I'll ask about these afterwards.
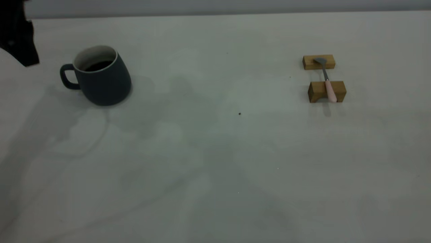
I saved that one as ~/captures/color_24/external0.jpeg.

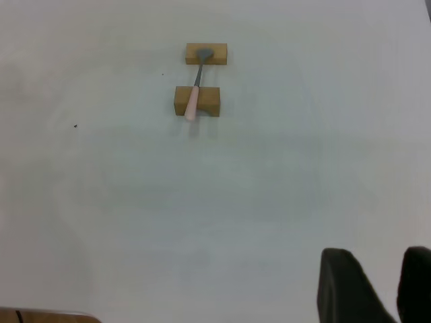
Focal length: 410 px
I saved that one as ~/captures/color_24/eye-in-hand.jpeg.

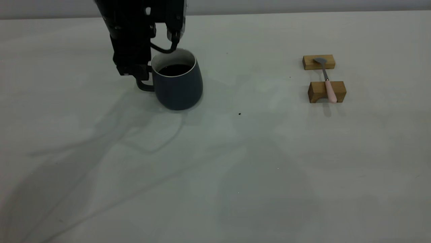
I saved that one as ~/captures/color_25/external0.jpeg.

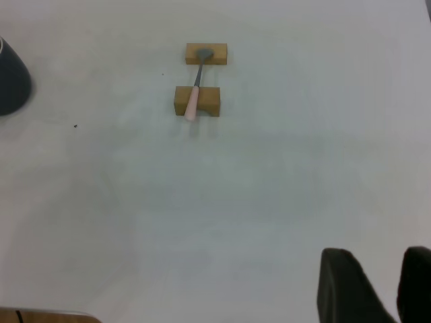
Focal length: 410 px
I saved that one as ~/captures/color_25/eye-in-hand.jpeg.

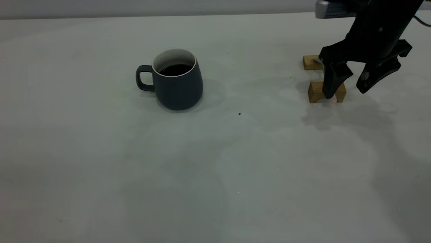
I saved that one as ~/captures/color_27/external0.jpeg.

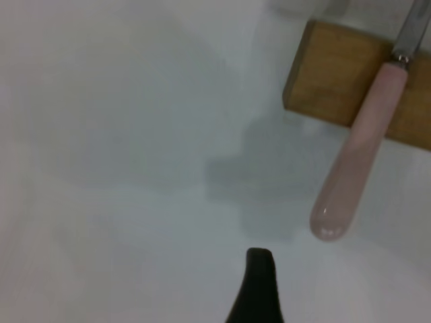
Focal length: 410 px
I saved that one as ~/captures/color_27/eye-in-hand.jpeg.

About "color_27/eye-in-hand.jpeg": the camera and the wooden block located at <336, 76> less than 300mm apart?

yep

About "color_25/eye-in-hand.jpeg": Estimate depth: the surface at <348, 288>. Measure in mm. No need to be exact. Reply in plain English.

Estimated at 98mm.

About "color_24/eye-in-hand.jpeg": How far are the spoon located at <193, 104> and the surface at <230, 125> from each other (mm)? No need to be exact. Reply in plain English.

Looks like 71mm.

